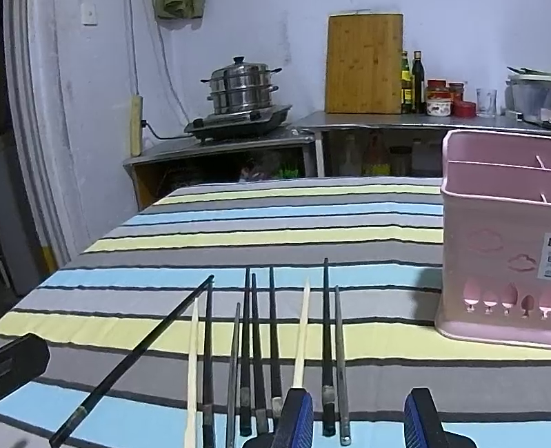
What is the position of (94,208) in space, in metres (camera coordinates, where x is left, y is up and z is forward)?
(0.649, 0.077, 1.427)

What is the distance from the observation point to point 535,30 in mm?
1391

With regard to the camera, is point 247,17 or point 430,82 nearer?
point 430,82

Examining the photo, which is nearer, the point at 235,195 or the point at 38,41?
the point at 235,195

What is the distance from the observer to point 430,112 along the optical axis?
60.04 inches

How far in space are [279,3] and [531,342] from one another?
5.797 feet

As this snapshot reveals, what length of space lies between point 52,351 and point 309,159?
1.152 meters

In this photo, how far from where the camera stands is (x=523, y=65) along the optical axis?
1457 mm

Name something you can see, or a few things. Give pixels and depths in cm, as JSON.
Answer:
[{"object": "pink utensil basket", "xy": [541, 275], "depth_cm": 23.9}, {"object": "chopsticks", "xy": [258, 366], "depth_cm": 28.6}]

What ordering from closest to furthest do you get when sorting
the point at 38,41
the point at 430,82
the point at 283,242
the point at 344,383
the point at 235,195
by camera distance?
the point at 344,383
the point at 283,242
the point at 235,195
the point at 38,41
the point at 430,82

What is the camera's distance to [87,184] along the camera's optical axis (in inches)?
54.56

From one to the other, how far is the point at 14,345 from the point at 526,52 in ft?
6.134

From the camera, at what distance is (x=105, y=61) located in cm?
140.8

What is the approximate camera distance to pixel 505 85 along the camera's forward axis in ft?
4.924

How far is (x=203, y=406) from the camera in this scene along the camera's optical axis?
257mm

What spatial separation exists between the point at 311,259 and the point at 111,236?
1.137 feet

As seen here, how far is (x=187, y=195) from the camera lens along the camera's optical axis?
781 mm

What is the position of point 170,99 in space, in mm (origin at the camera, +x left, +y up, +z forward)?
(482, 567, 1823)
